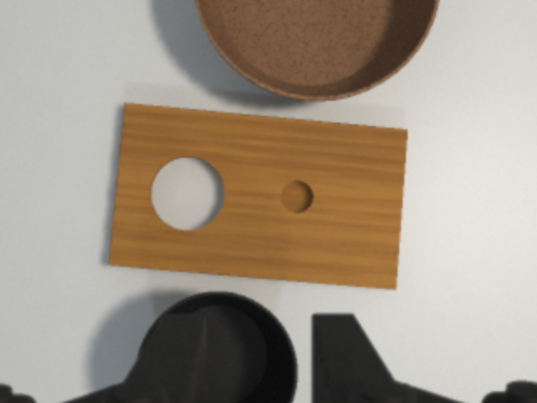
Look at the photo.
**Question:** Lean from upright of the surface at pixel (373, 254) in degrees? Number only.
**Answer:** 90

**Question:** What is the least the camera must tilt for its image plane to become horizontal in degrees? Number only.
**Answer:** 4

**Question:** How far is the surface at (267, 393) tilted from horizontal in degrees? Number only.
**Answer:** 74

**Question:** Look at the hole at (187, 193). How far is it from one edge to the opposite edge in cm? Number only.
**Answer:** 4

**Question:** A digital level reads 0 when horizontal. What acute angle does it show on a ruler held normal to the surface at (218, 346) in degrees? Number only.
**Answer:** 90

